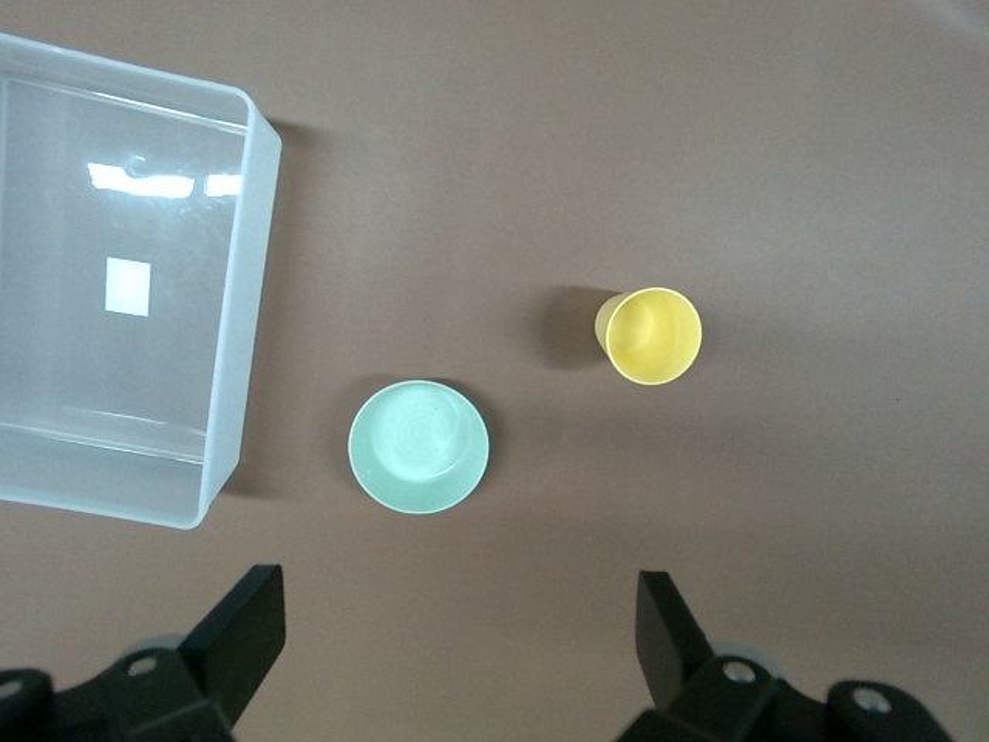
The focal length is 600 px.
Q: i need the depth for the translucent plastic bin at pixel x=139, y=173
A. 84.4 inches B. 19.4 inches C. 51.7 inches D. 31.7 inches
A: B
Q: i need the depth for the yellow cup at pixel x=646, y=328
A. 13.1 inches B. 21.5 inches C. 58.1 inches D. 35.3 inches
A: B
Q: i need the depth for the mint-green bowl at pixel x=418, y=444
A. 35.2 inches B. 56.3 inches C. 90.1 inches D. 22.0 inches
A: D
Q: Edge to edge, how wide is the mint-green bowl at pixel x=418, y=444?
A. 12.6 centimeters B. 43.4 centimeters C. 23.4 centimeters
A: A
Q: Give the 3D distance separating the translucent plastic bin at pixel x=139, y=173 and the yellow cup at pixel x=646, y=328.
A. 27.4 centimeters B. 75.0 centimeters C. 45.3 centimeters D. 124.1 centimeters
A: C
